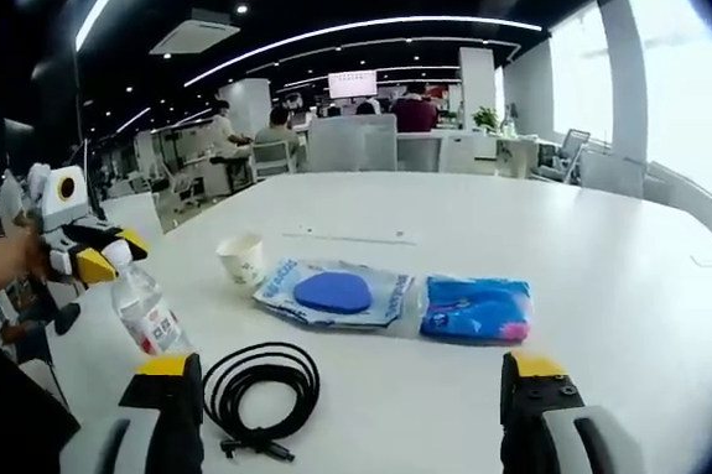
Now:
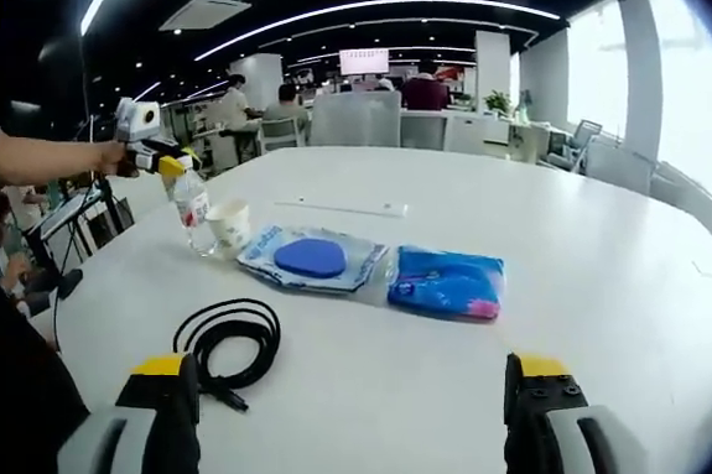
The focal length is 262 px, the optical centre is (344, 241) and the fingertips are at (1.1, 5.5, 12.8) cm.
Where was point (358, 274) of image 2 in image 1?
[388, 307]
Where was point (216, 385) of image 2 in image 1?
[255, 438]
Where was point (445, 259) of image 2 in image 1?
[474, 286]
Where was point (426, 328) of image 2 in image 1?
[461, 357]
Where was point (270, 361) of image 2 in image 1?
[311, 408]
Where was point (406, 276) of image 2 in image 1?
[437, 306]
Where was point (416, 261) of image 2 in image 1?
[446, 291]
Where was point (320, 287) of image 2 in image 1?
[350, 324]
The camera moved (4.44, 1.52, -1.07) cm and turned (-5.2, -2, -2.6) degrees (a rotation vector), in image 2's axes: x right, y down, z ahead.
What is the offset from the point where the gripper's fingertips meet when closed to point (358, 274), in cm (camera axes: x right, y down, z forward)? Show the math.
In image 1: (388, 307)
Lens distortion: small
Without the rotation = (388, 307) rotated by (5.2, 2, 2.6) degrees = (394, 285)
Disparity in x = 394 - 358 = 36 px
Pixels from centre = 394 - 344 = 50 px
Depth = (focal length · move right - pixels from centre · move ahead) / disparity = (262 · 4.44 - 50 · (-1.07)) / 36 = (1163.28 - (-53.5)) / 36 = 1216.78 / 36 = 33.8 cm
Right of the camera = (x - centre x) · depth / focal length = (358 - 344) · 33.8 / 262 = 1.8 cm
Down from the camera = (y - centre y) · depth / focal length = (274 - 241) · 33.8 / 262 = 4.3 cm
From the fingertips = (right, down, depth) - fingertips = (1.8, 4.3, 33.8) - (1.1, 5.5, 12.8) = (0.7, -1.2, 21.0) cm
Would closing now pinch that exact spot? no
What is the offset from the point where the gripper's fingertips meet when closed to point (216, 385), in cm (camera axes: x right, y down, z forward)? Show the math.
In image 1: (255, 438)
Lens distortion: too large to triangulate
Depth by eye ≈ 20.7 cm
Right of the camera ≈ -12.7 cm
Down from the camera ≈ 14.3 cm
From the fingertips = (right, down, depth) - fingertips = (-12.7, 14.3, 20.7) - (1.1, 5.5, 12.8) = (-13.8, 8.8, 7.9) cm
Would closing now pinch that exact spot? no
